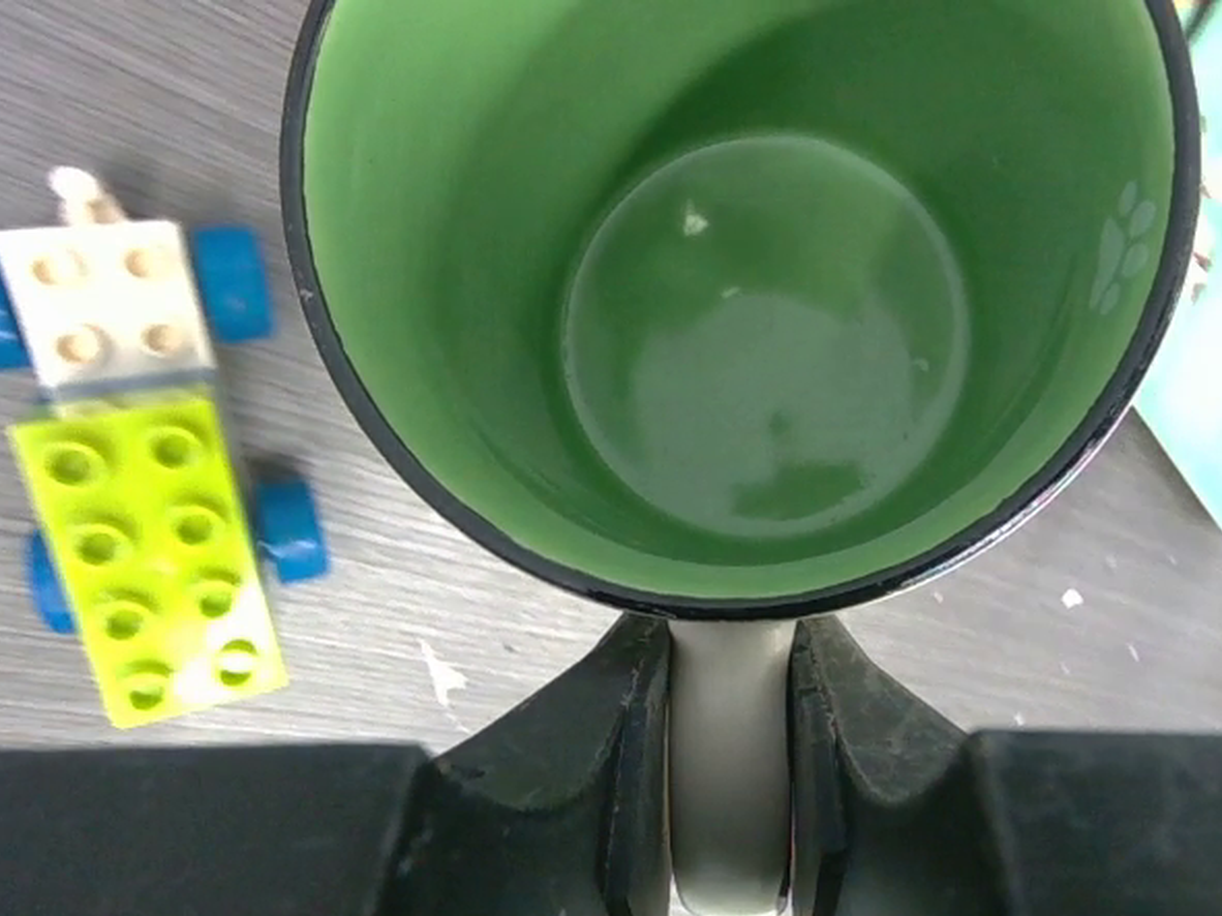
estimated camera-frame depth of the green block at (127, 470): 165 millimetres
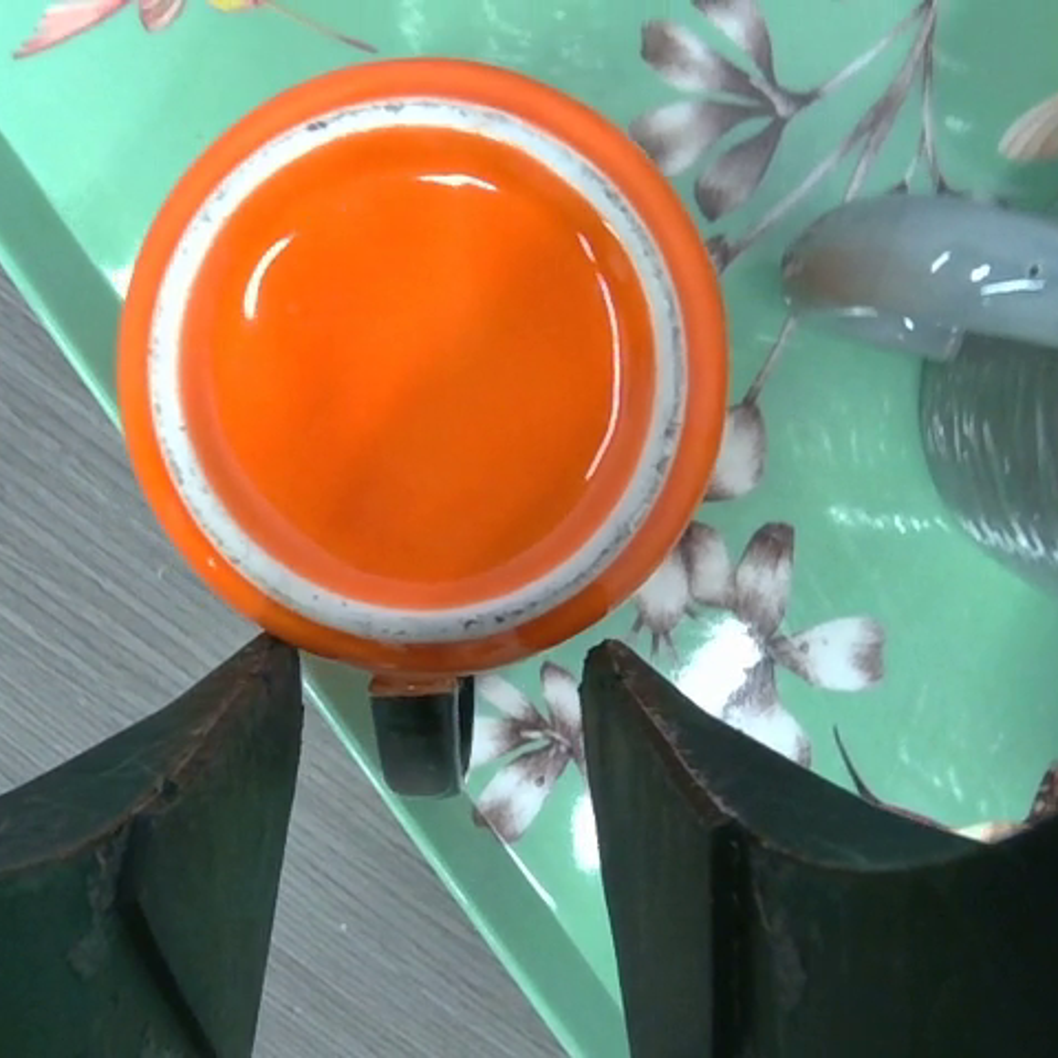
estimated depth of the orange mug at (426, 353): 135 millimetres
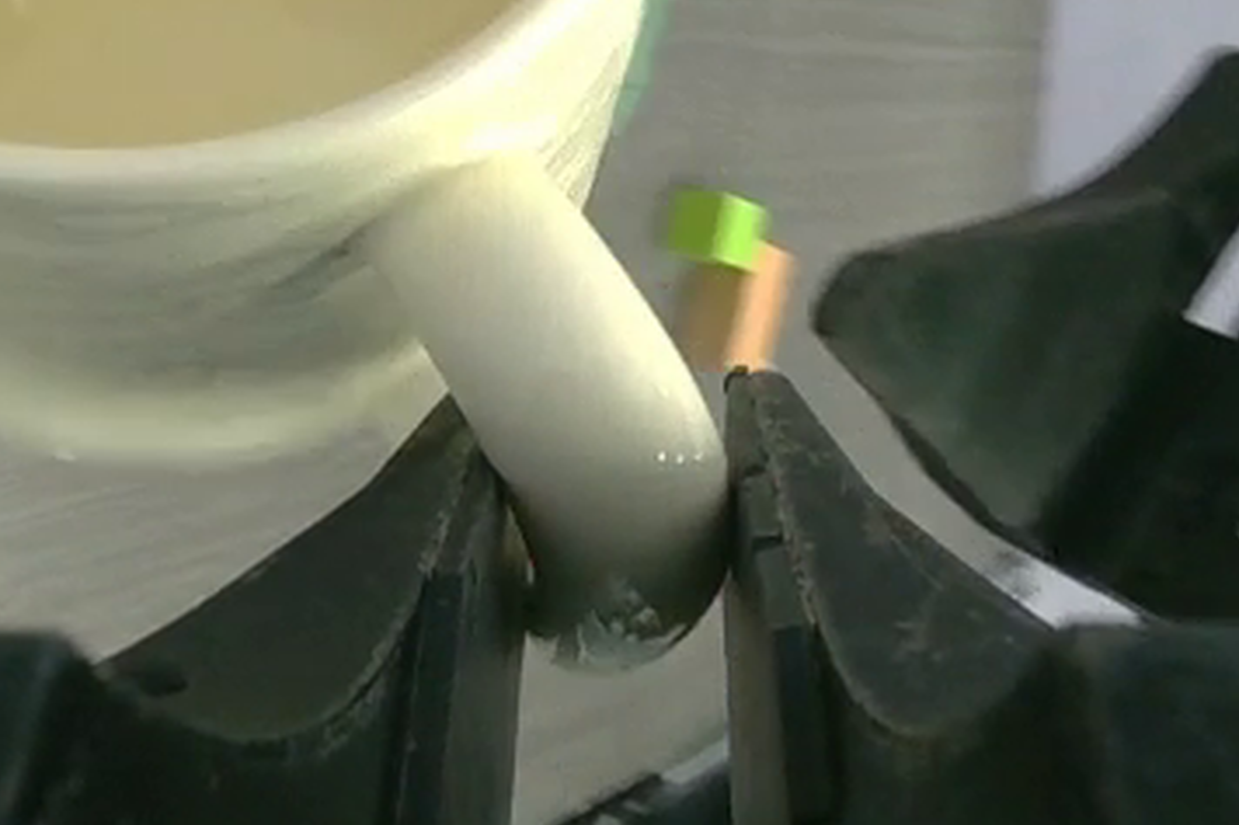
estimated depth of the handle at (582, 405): 112 millimetres
